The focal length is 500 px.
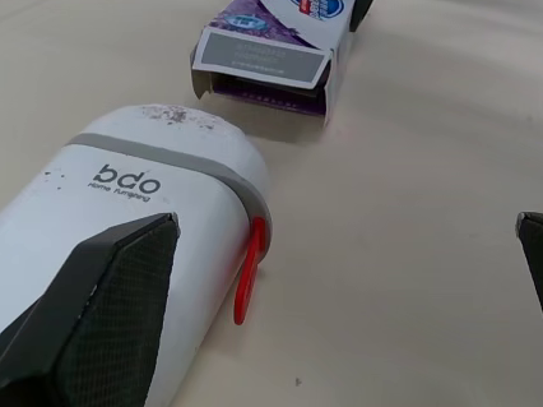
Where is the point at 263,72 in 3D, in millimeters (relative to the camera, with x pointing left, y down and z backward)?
(3, -57, -216)

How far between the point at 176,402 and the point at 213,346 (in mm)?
18

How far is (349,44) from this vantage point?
0.265 metres

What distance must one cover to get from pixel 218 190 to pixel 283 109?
10.3cm

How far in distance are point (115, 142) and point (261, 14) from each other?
119mm

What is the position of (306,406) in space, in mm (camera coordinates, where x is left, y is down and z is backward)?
(-9, 50, -124)

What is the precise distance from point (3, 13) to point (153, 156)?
0.797 ft

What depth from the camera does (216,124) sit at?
166 millimetres

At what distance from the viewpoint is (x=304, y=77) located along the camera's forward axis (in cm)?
21.3

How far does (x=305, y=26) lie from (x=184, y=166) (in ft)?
0.398

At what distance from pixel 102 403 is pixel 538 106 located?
245 millimetres

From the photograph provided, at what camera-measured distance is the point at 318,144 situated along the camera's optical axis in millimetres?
214

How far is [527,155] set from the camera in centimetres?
21.0

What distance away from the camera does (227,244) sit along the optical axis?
0.456 feet

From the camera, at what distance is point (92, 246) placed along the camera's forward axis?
0.077 metres

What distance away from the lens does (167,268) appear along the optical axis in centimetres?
9.8

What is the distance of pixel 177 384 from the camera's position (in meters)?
0.124

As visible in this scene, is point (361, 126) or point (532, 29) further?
point (532, 29)

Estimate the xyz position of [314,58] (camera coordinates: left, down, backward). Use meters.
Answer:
(-0.019, -0.063, -0.216)

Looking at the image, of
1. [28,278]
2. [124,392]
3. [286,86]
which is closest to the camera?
[124,392]

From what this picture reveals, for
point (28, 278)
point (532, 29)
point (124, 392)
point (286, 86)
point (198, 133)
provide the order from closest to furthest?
point (124, 392)
point (28, 278)
point (198, 133)
point (286, 86)
point (532, 29)

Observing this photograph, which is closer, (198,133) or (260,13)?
(198,133)

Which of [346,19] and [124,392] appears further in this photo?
[346,19]
